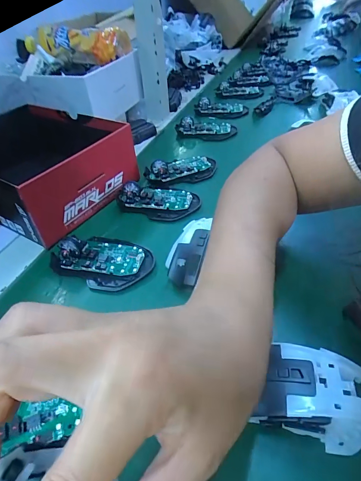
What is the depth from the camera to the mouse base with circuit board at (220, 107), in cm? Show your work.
Opposite edges: (194, 105), (248, 112)
True size across the line of sight: about 12.0 cm
Size in the image = sqrt((248 - 194)^2 + (112 - 105)^2) = 54 px
Focal length: about 310 px
Distance = focal length * true size / size in the image = 310 * 12.0 / 54 = 68.9 cm
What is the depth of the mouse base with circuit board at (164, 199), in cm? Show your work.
Opposite edges: (117, 195), (198, 209)
True size across the line of sight: about 11.3 cm
Size in the image = sqrt((198 - 117)^2 + (209 - 195)^2) = 82 px
Distance = focal length * true size / size in the image = 310 * 11.3 / 82 = 42.7 cm
